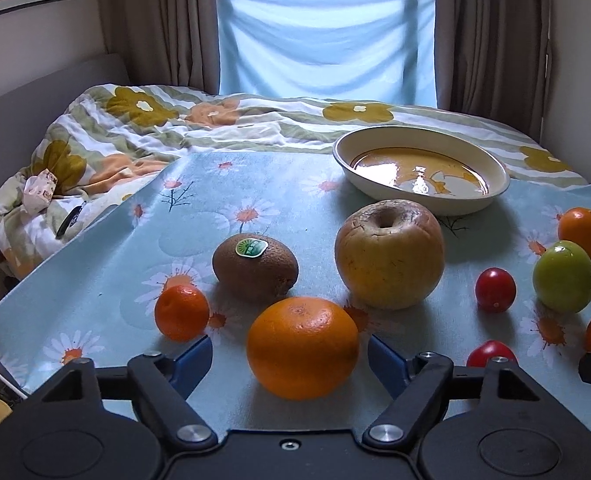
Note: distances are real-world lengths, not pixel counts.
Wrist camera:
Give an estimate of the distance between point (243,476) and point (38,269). Around 23.2 centimetres, point to point.
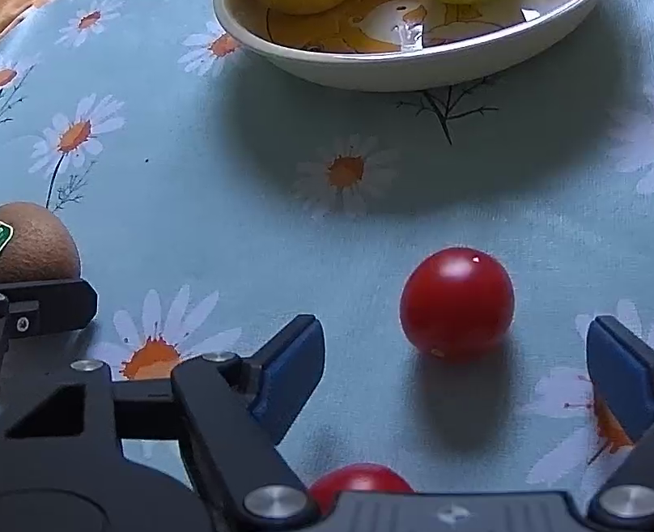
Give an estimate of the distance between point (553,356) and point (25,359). Around 19.7 centimetres, point to point.
